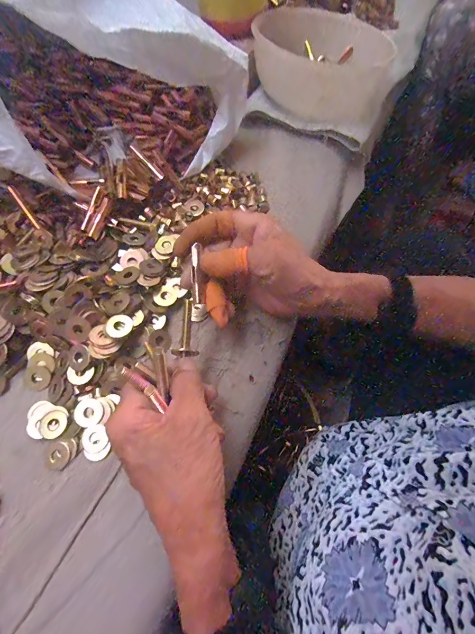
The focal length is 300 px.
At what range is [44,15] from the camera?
223 millimetres

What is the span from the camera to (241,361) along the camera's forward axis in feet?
0.896

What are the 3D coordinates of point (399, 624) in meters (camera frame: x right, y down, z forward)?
(0.085, 0.163, 0.160)

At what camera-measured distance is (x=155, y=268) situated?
10.98 inches

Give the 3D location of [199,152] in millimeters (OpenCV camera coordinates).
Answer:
(-41, -177, 325)

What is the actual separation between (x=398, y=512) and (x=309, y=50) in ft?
1.609

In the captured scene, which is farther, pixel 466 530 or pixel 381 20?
pixel 381 20

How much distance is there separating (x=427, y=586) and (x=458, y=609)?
0.021 metres

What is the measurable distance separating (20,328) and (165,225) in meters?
0.157

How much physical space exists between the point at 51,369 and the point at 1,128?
0.196 m

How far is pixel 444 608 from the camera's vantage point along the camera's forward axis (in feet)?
0.469

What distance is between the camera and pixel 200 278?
0.234 meters

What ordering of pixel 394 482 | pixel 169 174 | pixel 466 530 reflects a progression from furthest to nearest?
pixel 169 174, pixel 394 482, pixel 466 530

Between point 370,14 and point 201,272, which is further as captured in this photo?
point 370,14

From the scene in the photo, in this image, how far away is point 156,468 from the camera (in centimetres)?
17.2

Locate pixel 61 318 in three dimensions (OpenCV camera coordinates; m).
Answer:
(-0.147, 0.001, 0.251)

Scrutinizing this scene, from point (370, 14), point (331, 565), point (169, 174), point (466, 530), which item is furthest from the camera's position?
point (370, 14)

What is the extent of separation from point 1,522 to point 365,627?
245mm

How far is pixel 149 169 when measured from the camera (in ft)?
1.023

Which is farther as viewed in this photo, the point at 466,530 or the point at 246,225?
the point at 246,225

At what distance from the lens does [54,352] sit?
25.9 centimetres

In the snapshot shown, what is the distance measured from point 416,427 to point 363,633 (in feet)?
0.506

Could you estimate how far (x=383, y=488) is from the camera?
231 millimetres
